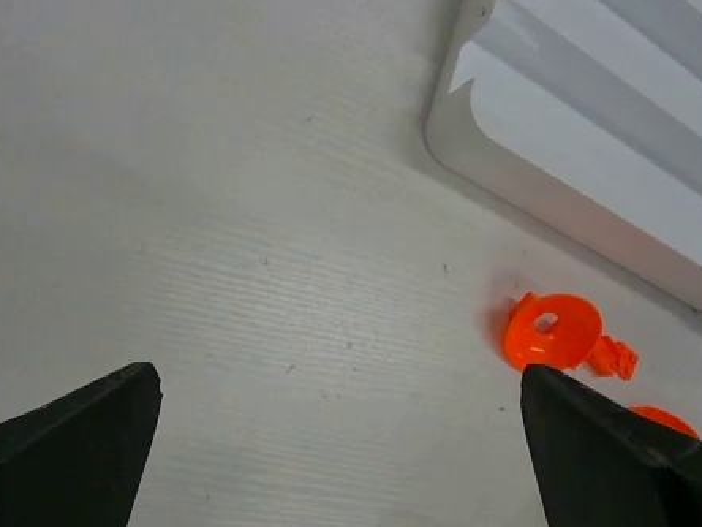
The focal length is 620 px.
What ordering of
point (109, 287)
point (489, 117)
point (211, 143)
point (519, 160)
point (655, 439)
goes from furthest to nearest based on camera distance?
point (489, 117), point (519, 160), point (211, 143), point (109, 287), point (655, 439)

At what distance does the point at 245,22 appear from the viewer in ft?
0.89

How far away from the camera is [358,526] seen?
24.9 cm

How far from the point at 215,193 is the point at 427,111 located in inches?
4.58

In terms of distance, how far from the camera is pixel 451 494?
271 mm

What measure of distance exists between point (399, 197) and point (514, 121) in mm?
87

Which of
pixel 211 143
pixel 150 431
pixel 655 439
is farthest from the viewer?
pixel 211 143

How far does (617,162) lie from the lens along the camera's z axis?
1.176 feet

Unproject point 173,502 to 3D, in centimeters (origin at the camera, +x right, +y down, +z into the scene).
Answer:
(-6.5, 8.7, 22.0)

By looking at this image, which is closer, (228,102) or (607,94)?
(228,102)

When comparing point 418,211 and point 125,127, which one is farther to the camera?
point 418,211

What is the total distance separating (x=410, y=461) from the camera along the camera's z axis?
0.27 meters

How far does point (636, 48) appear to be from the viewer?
38.6 cm

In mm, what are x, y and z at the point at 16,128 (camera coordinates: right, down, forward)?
(-118, -47, 224)

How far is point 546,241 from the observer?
1.066 feet

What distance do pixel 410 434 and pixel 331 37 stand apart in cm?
18.3

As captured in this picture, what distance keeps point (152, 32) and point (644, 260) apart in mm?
265

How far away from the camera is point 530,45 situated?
0.32 meters

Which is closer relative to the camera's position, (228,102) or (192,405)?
(192,405)

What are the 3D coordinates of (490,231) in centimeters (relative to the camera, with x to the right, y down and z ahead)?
(7.0, -1.6, 31.0)

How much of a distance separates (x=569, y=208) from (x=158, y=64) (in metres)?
0.20

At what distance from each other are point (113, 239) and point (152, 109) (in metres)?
0.05

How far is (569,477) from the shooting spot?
11.2cm
